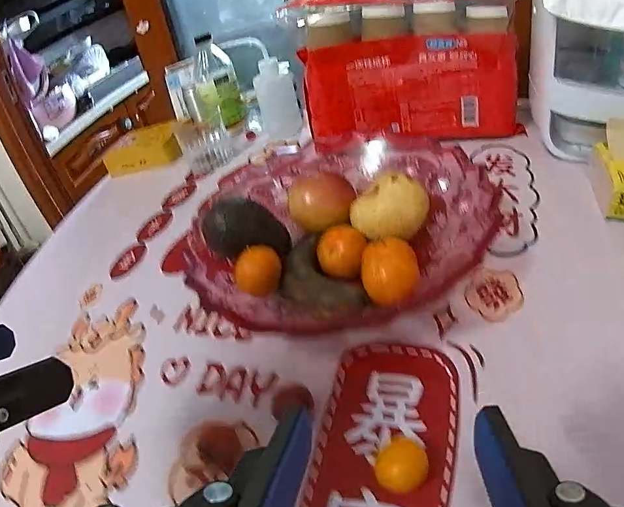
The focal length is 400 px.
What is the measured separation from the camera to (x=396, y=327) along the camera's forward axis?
0.31 metres

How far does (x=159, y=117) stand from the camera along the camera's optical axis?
69.71 inches

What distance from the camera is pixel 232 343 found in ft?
1.12

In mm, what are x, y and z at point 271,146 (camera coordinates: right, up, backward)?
(-68, 170, -622)

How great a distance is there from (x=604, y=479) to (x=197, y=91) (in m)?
0.76

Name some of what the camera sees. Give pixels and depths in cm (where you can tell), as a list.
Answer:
- white countertop appliance (620, 77): 32.6 cm
- white round tabletop (620, 358): 22.9 cm
- fruit bowl (457, 253)

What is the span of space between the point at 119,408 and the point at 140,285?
6.29 inches

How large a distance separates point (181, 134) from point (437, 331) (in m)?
0.49

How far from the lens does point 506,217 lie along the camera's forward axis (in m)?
0.37

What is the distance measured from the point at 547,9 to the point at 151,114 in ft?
5.89

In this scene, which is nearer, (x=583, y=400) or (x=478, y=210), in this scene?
(x=583, y=400)

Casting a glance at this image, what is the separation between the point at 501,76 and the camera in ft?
1.45

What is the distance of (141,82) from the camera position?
1.63m

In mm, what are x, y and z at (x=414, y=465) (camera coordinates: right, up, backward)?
(56, -122, -201)

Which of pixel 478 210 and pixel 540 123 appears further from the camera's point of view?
pixel 540 123

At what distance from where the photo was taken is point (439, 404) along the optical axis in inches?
9.85

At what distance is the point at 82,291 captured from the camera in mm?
474

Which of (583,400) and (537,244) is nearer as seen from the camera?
(583,400)
